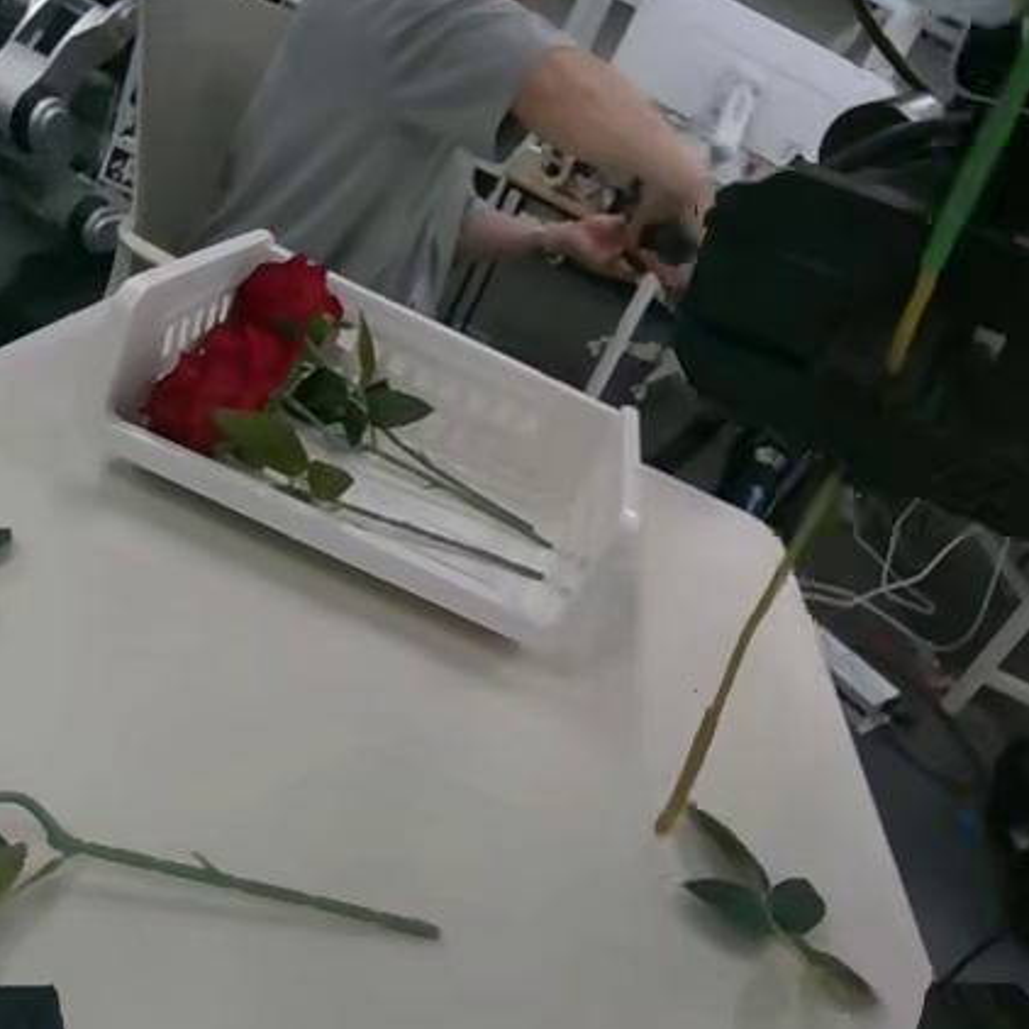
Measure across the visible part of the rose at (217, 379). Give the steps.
Real span ~ 5.3 cm
Edge pixels: (191, 352), (247, 410)
Span in pixels = sqrt((247 - 191)**2 + (410 - 352)**2) = 81 px
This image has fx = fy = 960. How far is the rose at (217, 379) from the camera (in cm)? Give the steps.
Distance = focal length * real span / span in pixels = 960 * 5.3 / 81 = 62.8 cm
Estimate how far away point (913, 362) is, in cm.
22.5
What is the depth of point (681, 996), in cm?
47.0
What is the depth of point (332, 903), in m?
0.42
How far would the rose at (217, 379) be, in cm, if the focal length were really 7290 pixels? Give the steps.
Distance = focal length * real span / span in pixels = 7290 * 5.3 / 81 = 477.0 cm
